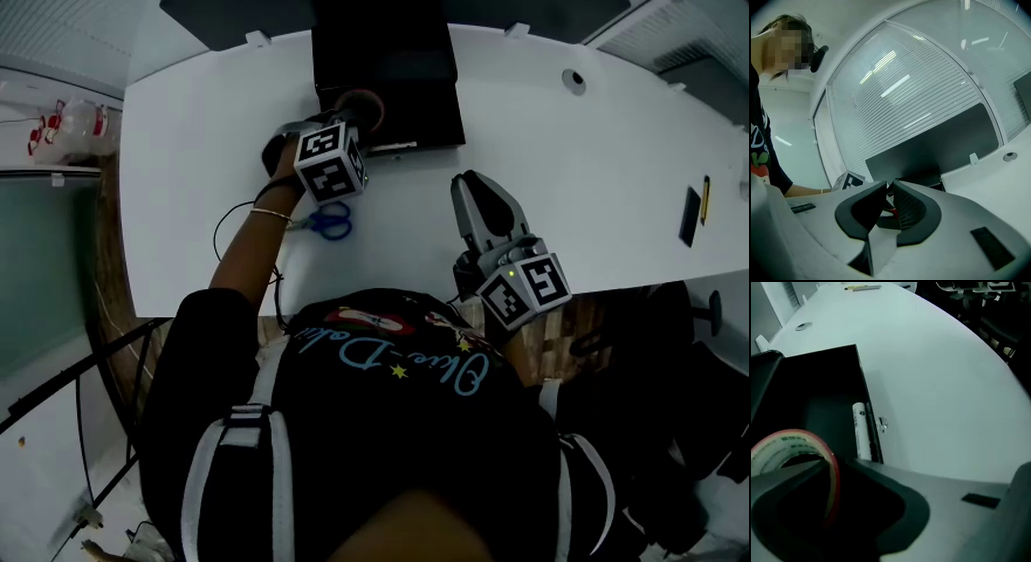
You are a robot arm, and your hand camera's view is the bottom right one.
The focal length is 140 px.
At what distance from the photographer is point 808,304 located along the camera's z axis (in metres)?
0.479

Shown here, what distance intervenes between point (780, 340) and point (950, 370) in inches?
18.46

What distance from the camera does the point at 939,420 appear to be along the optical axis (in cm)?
18.7

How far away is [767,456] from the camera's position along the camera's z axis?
0.320 feet

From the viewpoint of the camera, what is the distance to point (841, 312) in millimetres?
374

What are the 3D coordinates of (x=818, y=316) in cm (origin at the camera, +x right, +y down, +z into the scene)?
(-24.3, -39.5, 36.4)

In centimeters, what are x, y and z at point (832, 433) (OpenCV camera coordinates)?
(-7.1, 1.7, 16.5)

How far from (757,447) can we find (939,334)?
388 mm

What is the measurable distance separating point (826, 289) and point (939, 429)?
1.236 meters

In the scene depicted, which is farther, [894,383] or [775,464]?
[894,383]

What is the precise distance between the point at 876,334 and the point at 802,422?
0.264m

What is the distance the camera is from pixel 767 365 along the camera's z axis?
0.401 feet

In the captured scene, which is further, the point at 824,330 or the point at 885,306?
the point at 885,306

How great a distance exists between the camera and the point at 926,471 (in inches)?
6.16

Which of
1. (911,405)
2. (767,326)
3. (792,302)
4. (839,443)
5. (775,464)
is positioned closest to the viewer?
(775,464)

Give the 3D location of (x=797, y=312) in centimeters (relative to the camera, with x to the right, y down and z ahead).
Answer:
(-41.2, -53.4, 41.5)

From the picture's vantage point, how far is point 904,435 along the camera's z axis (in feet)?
0.568

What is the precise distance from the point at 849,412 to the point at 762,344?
336mm

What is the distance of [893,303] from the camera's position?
40.9 centimetres

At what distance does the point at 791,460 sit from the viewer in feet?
0.371

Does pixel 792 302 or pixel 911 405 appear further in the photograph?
pixel 792 302

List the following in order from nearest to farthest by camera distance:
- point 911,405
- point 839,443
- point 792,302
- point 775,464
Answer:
point 775,464, point 839,443, point 911,405, point 792,302

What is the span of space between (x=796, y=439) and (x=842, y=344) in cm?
24.9
